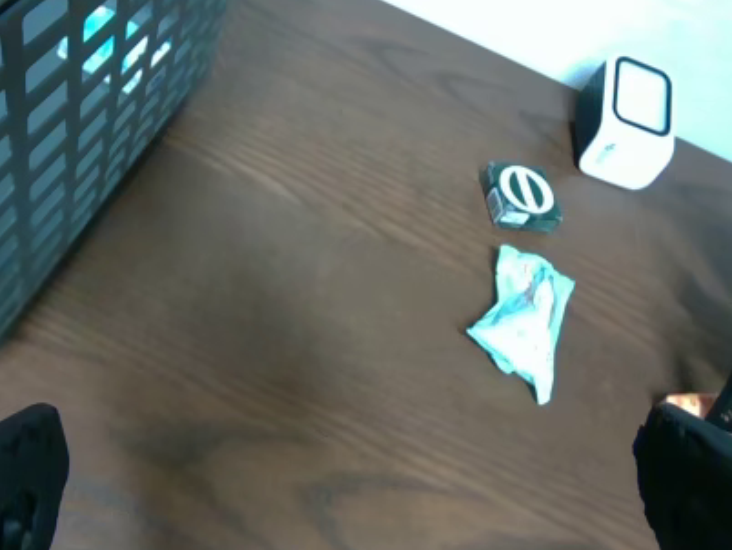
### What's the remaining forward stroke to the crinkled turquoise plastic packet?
11.6 inches

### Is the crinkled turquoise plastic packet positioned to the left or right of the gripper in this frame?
right

